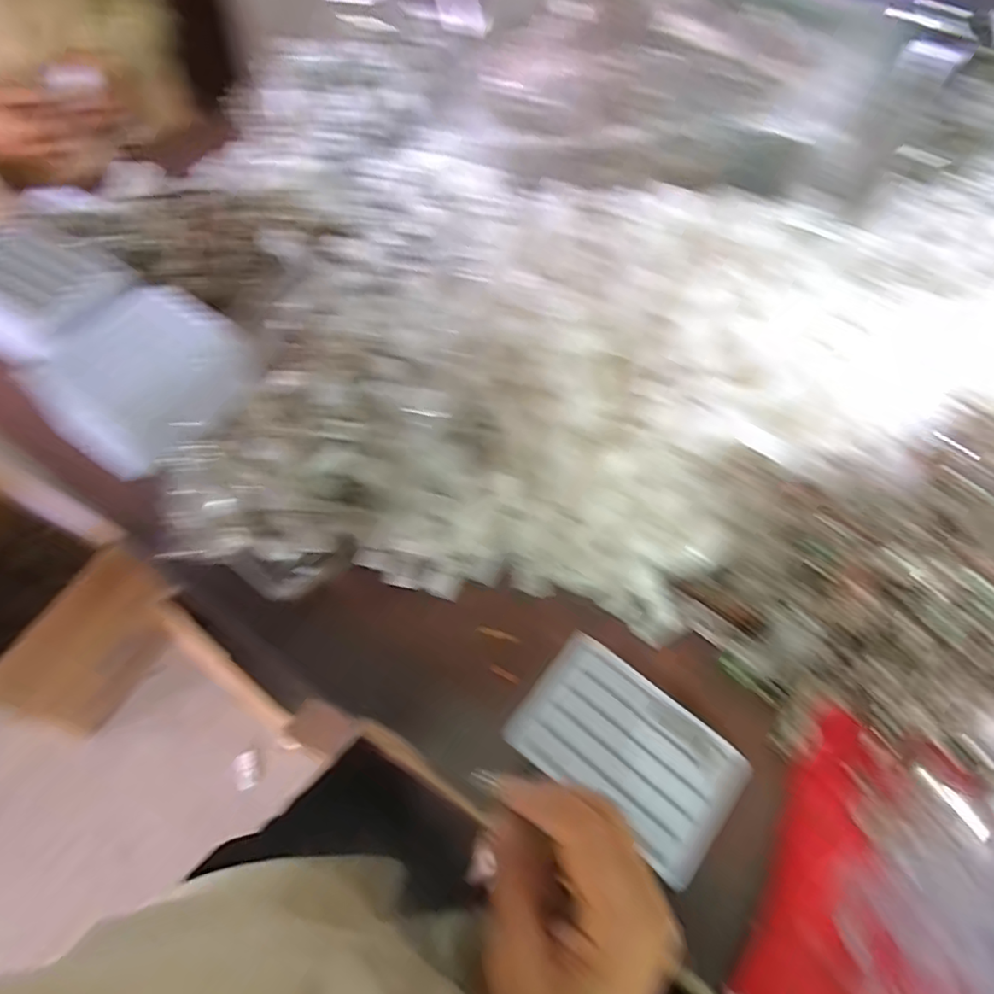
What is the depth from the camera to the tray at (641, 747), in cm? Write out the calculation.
Edges: (532, 687), (719, 832)
Real size across the line of sight ≈ 16.0 cm
Apparent size = √((719 − 532)² + (832 − 687)²) = 237 px
Focal length ≈ 600 px
Distance from the camera = focal length × real size / apparent size = 600 × 16.0 / 237 = 40.5 cm
